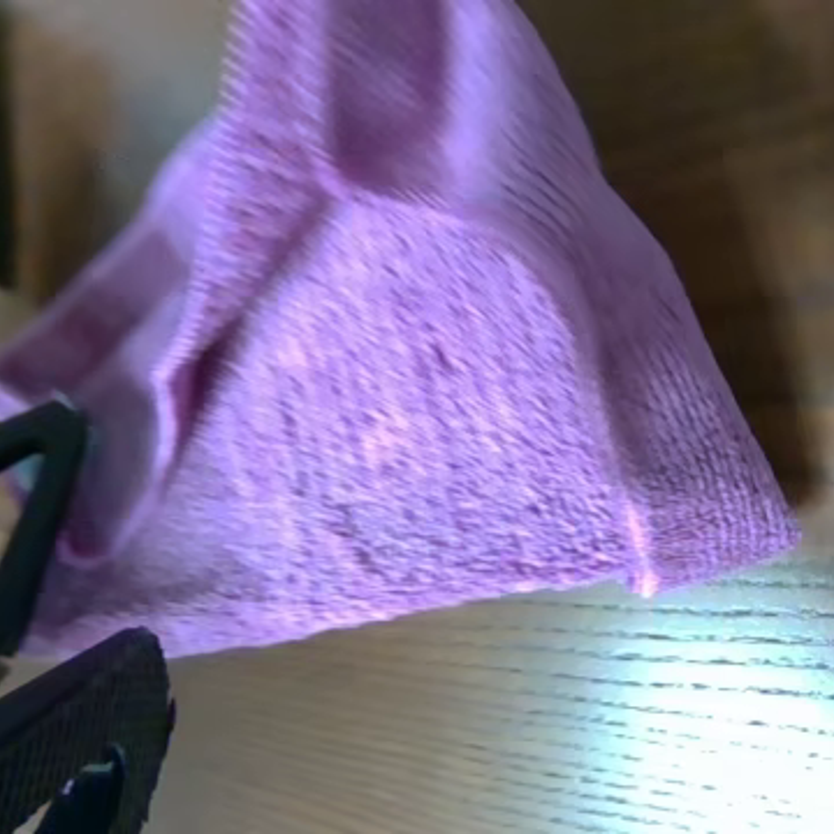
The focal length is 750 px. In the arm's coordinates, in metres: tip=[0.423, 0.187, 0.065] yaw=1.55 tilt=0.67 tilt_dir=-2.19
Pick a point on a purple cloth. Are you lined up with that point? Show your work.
Purple cloth: pixel (374, 350)
Going straight down, the gripper lands at: (653, 586)
Offset right in the image ≈ -0.078 m
Offset up in the image ≈ 0.043 m
Image right, in the arm's axes = (cos(yaw), sin(yaw)) = (cos(1.55), sin(1.55)) = (0.021, 1.000)
Image up, in the arm's axes = (-sin(yaw), cos(yaw)) = (-1.000, 0.021)
Move = offset right × image right + offset up × image up = -0.078 × (0.021, 1.000) + 0.043 × (-1.000, 0.021) = (-0.045, -0.077) m
Target = tip + move = (0.423, 0.187) + (-0.045, -0.077) = (0.378, 0.110) m
Length of the move = √((-0.045)² + (-0.077)²) = 0.089 m
Lined up (within 0.02 m)? 0.089 ≥ 0.02, so no
